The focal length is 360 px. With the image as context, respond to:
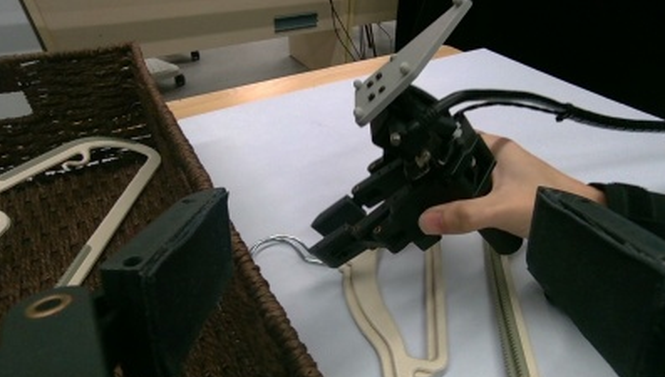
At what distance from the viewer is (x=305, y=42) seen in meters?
2.040

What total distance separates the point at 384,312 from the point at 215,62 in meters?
2.107

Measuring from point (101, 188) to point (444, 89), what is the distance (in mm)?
470

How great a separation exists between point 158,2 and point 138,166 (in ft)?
3.785

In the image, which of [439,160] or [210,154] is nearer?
[439,160]

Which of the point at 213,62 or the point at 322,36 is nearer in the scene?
the point at 322,36

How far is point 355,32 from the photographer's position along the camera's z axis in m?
1.908

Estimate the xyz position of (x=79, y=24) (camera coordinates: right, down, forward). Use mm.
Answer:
(-808, -525, 1170)

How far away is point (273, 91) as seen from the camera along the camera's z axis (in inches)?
22.48

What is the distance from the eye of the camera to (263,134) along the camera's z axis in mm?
441

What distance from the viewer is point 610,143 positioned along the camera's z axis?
0.451 meters

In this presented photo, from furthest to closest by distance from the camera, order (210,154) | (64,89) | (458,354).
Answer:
(210,154) → (64,89) → (458,354)

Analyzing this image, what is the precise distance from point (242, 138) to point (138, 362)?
386 millimetres

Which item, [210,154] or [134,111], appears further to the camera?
[210,154]

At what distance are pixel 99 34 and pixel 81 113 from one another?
112.3 centimetres

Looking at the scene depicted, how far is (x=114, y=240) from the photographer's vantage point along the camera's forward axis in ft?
0.971

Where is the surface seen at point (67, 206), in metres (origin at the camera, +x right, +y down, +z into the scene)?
(-0.233, 0.016, 0.324)

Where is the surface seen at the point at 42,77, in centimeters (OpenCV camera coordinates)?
(-24.3, -9.3, 30.8)

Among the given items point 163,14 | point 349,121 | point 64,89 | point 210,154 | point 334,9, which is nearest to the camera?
point 64,89

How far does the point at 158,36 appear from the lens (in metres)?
1.319

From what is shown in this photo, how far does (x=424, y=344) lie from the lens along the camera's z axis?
247 millimetres

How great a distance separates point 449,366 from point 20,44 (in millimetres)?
1439

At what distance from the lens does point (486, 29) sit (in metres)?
1.240
